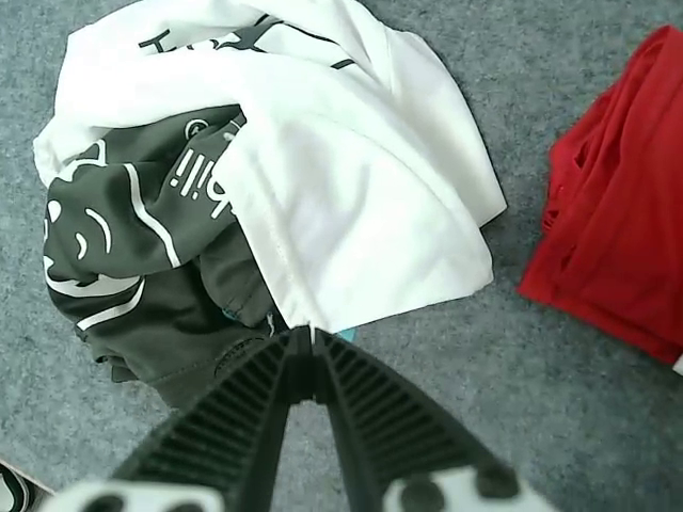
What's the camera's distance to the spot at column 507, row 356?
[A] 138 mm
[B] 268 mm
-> B
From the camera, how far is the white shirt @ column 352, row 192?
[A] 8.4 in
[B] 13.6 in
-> A
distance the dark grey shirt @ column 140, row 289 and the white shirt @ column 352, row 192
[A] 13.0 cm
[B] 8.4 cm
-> A
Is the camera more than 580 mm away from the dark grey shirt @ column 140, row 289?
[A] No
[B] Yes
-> A
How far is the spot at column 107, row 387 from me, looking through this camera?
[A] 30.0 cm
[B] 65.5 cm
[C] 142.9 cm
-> A
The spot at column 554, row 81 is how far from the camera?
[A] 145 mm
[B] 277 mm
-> B
